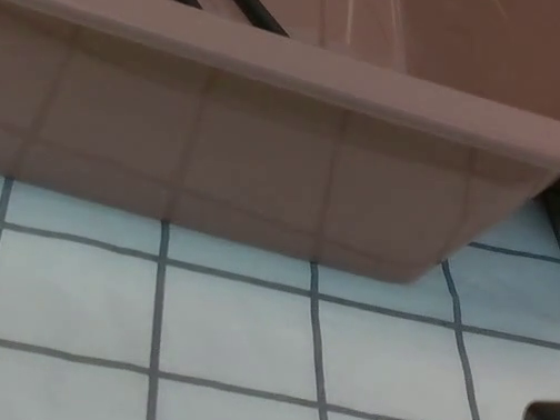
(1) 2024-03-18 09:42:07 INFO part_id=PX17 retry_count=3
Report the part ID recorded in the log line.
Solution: The part ID recorded is PX17.
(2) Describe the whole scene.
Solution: A pinkish-brown plastic bin with a wide rim fills the upper part of the view, with something dark partly visible at the top edge. It rests on a pale surface crossed by dark grid lines, and a small part of a dark object shows in the bottom right corner.
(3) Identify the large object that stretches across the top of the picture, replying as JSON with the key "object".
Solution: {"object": "plastic bin"}
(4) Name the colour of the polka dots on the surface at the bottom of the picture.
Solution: No polka dots; it has dark grid lines.
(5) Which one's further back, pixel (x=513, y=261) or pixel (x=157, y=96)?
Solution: Pixel (x=513, y=261).
